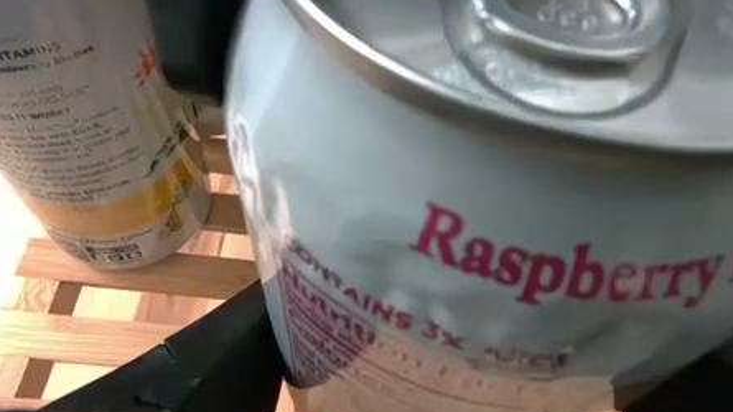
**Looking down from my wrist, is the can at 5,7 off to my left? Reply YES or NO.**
YES

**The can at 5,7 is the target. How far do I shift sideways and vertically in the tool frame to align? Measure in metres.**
left 0.082 metres, up 0.057 metres

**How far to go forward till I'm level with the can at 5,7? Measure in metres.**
0.008 metres

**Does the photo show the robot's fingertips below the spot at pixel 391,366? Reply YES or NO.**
NO

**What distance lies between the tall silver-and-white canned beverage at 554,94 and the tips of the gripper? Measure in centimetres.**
6.2 centimetres

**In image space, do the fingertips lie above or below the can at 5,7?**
below

